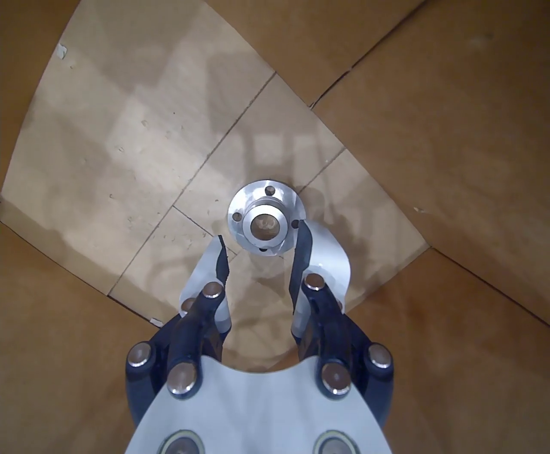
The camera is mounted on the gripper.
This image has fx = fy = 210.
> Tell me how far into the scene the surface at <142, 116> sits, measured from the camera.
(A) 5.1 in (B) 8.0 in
(A) 5.1 in
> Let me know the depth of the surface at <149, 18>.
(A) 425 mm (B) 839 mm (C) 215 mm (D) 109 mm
(D) 109 mm
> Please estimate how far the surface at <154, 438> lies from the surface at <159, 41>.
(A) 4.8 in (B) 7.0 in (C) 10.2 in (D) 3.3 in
(B) 7.0 in
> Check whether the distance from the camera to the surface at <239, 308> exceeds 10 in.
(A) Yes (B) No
(B) No
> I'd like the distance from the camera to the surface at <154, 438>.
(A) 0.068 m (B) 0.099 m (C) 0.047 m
(C) 0.047 m
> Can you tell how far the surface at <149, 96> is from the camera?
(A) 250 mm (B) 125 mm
(B) 125 mm
